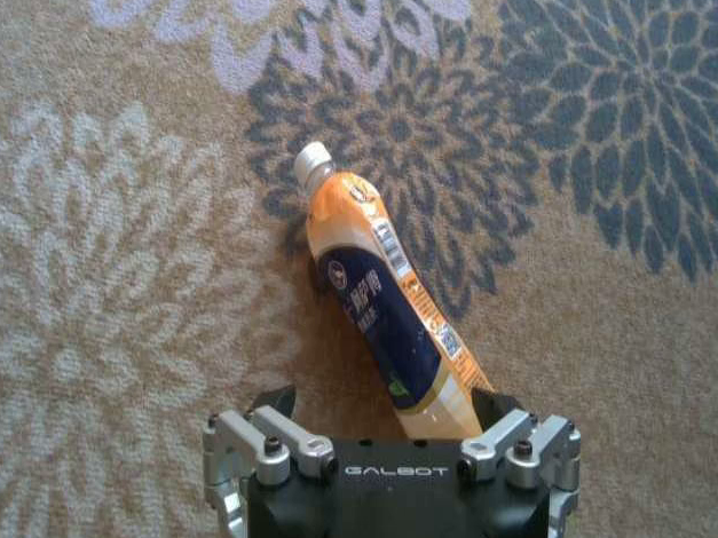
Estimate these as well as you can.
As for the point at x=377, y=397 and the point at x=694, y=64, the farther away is the point at x=694, y=64.
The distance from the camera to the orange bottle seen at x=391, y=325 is 25.8 centimeters.
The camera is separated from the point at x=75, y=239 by 29.1 centimeters.
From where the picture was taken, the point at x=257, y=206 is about 31.7 centimeters away.
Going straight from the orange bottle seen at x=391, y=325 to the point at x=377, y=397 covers 5.9 centimeters.
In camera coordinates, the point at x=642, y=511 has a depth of 29.7 centimeters.
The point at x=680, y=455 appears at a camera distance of 31.3 centimeters.
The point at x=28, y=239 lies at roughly 28.6 centimeters from the camera.
